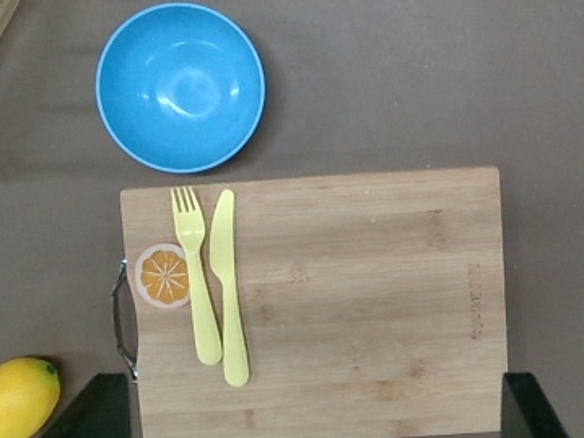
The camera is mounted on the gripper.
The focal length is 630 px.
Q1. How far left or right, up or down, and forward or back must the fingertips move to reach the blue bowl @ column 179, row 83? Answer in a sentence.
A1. The move that takes the tool tip to the blue bowl, in its own frame, is 141 millimeters to the left, 85 millimeters up and 383 millimeters forward.

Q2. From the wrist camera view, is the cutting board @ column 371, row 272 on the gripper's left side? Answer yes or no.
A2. no

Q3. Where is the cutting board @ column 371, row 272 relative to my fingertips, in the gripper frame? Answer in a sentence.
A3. The TCP reaches the cutting board @ column 371, row 272 after a tool-frame translation of 23 millimeters to the right, 79 millimeters down and 380 millimeters forward.

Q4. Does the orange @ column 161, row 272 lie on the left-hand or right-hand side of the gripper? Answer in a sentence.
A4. In the photo, the orange @ column 161, row 272 is found to the left of the gripper.

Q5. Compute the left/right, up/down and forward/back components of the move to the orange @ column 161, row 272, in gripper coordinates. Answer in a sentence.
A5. Using the gripper's own axes, the move from the fingertips to the orange @ column 161, row 272 is 160 millimeters to the left, 79 millimeters down and 377 millimeters forward.

